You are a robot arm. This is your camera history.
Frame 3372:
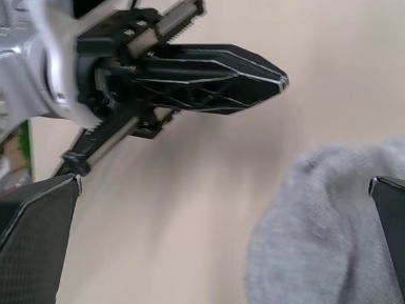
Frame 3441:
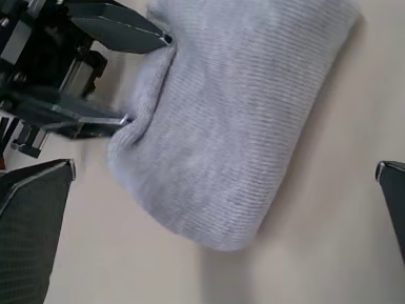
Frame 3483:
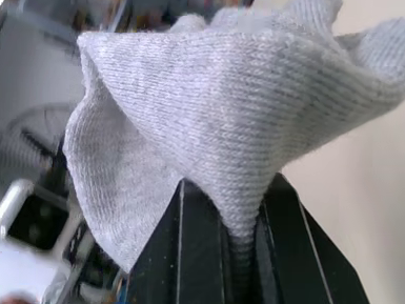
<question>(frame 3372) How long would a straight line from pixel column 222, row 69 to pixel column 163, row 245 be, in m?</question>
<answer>0.114 m.</answer>
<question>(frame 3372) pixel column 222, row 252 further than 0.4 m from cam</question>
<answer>No.</answer>
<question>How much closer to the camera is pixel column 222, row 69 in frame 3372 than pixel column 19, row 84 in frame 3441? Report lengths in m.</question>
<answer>0.033 m.</answer>
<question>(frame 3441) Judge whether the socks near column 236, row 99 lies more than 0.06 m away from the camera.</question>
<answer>Yes.</answer>
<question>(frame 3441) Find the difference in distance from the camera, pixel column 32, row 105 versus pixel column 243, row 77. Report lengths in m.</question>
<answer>0.078 m.</answer>
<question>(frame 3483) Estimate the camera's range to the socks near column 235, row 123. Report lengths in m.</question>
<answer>0.064 m.</answer>
